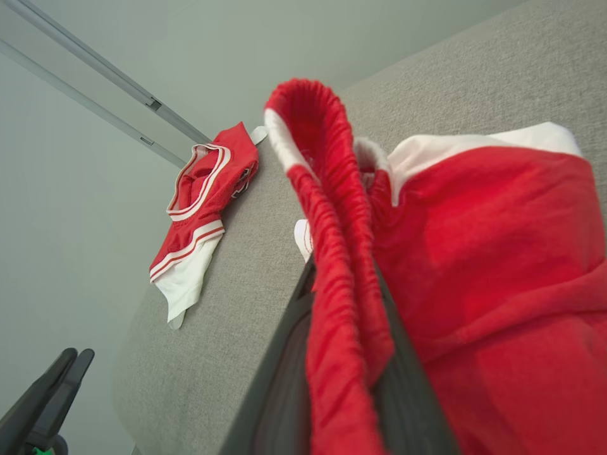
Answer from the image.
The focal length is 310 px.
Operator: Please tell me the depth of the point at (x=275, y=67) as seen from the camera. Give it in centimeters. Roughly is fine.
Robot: 66
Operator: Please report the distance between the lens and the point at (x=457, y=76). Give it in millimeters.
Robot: 226
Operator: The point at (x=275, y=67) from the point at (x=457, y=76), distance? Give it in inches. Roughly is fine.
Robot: 21
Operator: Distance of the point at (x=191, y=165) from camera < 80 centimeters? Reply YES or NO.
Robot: YES
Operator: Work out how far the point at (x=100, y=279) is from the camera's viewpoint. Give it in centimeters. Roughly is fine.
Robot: 75
